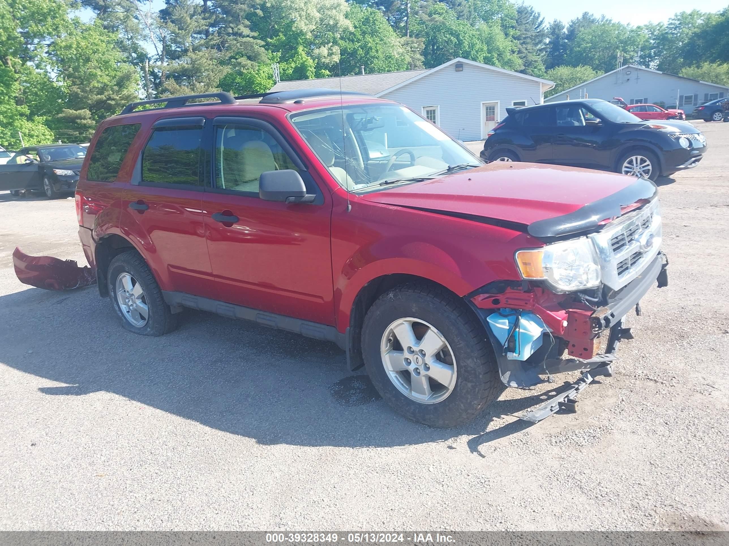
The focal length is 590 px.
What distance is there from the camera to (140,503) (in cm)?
321

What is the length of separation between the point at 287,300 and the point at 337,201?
90 centimetres

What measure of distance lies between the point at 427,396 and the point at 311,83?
1394 inches

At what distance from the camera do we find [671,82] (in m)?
56.9

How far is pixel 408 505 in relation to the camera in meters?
2.98

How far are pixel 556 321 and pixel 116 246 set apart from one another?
4367mm

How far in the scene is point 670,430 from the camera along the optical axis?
3352 mm

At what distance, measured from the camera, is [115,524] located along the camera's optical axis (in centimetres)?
306

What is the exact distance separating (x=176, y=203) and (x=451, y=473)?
10.1ft

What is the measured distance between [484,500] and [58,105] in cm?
4440

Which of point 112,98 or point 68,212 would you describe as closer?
point 68,212

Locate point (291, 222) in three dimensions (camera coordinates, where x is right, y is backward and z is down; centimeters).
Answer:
(-50, -406, -34)

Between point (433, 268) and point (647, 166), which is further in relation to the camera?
point (647, 166)

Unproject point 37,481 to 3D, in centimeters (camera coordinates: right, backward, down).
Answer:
(-194, -351, 124)

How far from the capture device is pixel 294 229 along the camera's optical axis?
4.05m

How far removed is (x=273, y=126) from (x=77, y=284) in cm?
461

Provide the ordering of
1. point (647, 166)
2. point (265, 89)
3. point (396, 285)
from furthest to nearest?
point (265, 89), point (647, 166), point (396, 285)

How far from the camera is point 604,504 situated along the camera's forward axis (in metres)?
2.83

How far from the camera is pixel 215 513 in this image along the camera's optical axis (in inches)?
121

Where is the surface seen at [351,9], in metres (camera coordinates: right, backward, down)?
(-1.42, -65.25, -29.11)

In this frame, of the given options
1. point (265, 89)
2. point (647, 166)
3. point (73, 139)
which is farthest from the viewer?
point (265, 89)

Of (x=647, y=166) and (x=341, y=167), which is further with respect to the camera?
(x=647, y=166)

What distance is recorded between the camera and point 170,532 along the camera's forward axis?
296cm
